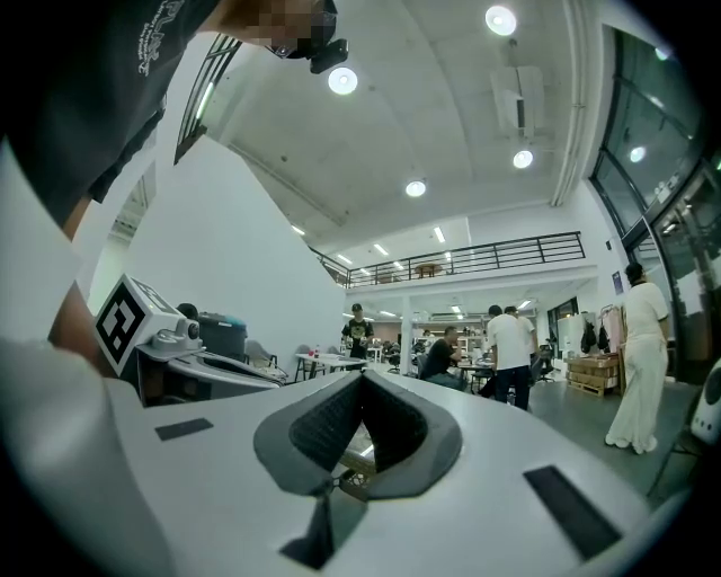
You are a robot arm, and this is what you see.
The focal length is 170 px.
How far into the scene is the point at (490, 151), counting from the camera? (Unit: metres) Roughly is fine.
Looks like 3.27 metres.
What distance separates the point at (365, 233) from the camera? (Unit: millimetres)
The point at (365, 233) sits about 6518 millimetres away.
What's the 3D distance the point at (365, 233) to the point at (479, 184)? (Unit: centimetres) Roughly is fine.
I'd say 437 centimetres.
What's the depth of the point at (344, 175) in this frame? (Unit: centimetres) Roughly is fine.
499 centimetres or so.
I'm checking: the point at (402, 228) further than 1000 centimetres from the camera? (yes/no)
No.
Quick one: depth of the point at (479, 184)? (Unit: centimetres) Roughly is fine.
426 centimetres.
